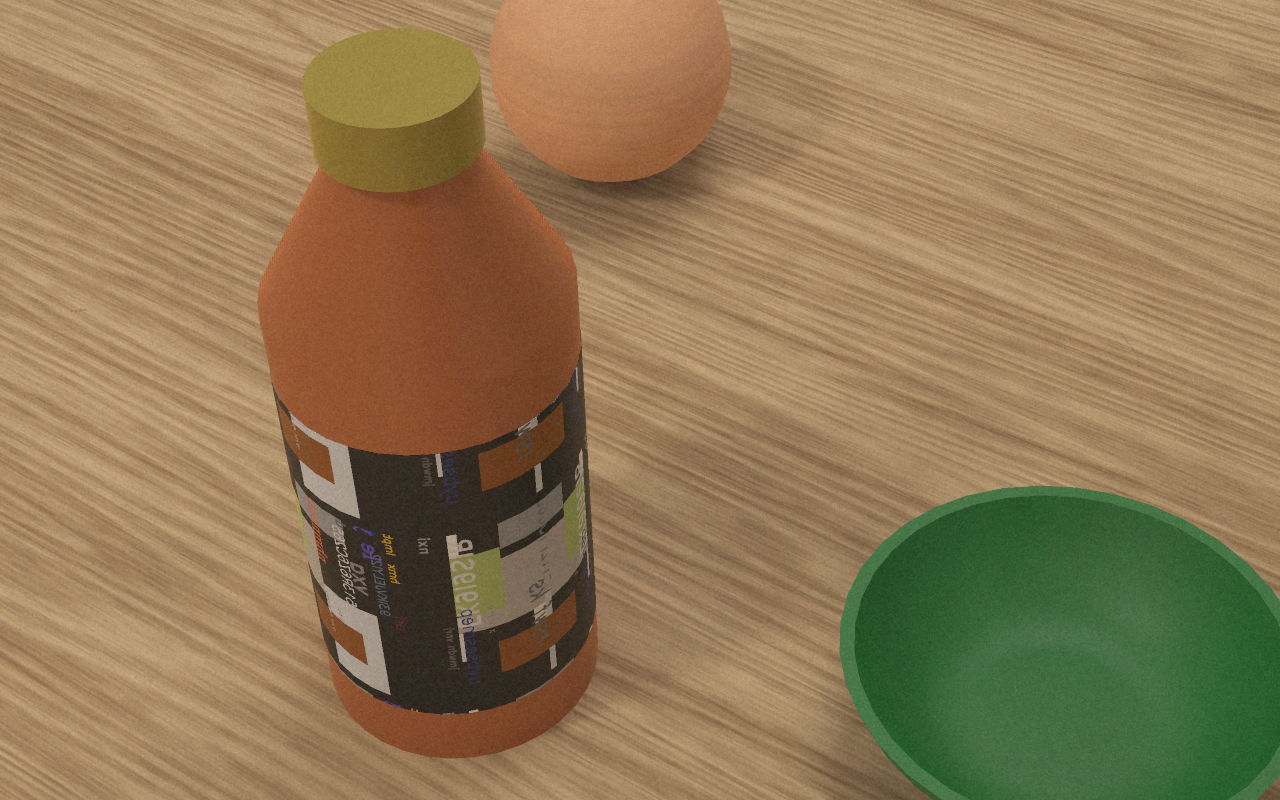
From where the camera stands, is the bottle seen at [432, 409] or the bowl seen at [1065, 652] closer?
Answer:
the bottle
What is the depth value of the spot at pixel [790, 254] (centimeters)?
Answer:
about 53.3 centimetres
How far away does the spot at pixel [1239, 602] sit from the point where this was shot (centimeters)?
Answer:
about 41.1 centimetres
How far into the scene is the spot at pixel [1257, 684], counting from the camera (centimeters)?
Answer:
about 40.1 centimetres
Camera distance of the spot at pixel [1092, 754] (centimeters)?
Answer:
about 40.6 centimetres
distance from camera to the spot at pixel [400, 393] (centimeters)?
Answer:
about 34.2 centimetres
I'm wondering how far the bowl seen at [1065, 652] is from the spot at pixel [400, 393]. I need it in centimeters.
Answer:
about 16.7 centimetres
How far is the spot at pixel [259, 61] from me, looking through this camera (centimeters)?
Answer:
about 60.8 centimetres
